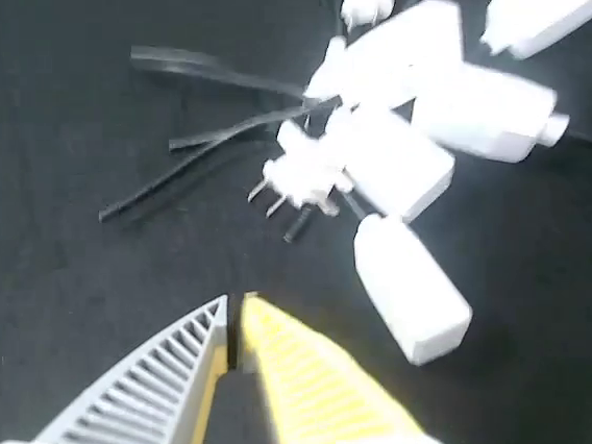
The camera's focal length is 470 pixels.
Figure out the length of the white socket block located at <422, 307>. 2.2 inches.
